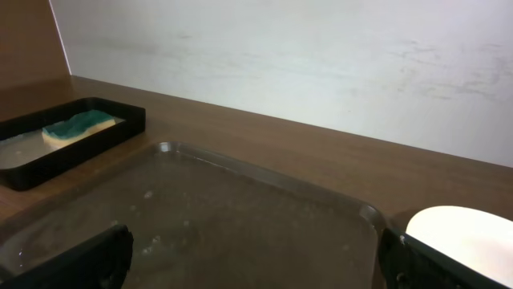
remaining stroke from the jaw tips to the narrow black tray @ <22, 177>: 0.238 m.
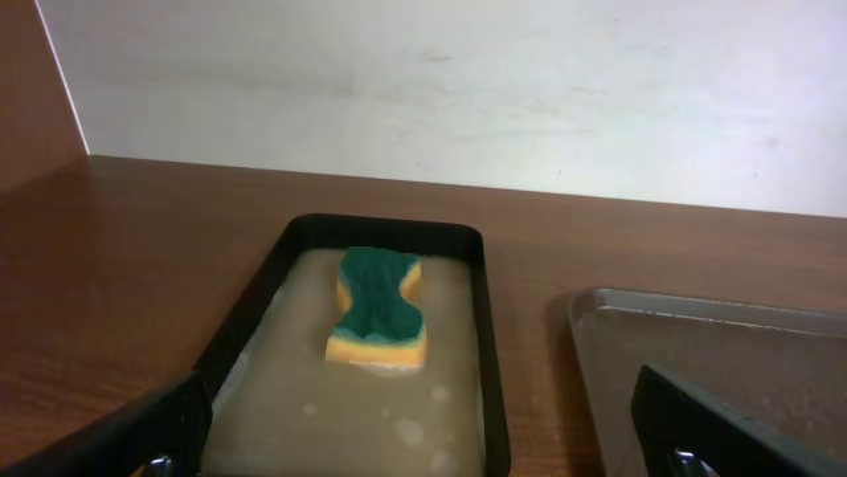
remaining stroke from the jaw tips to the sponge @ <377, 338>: 0.170 m.
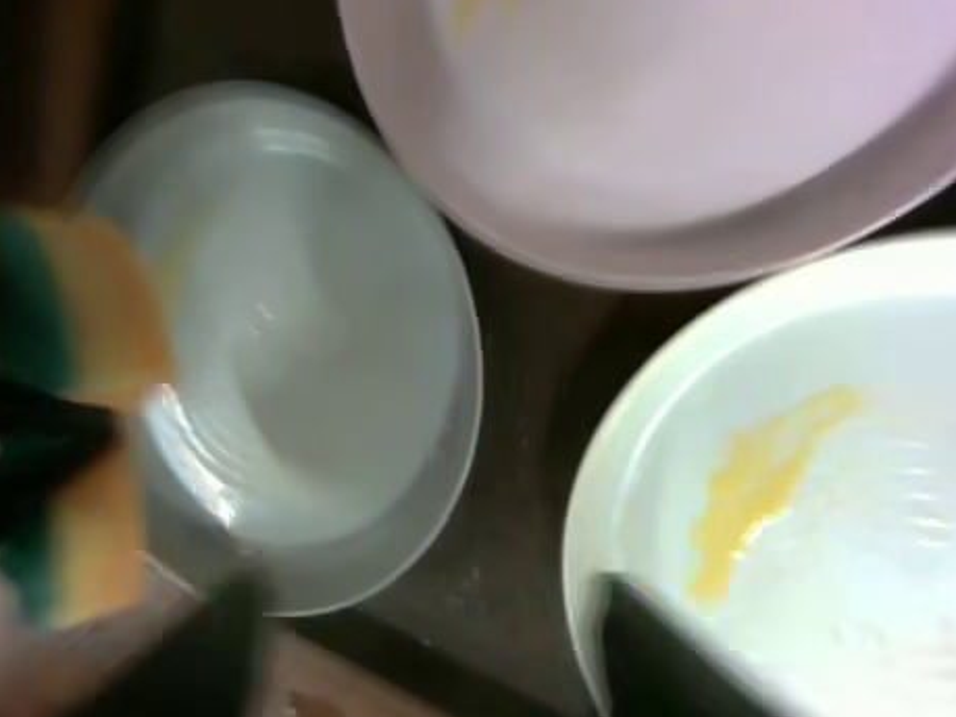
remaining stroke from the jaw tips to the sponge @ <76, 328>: 0.101 m.
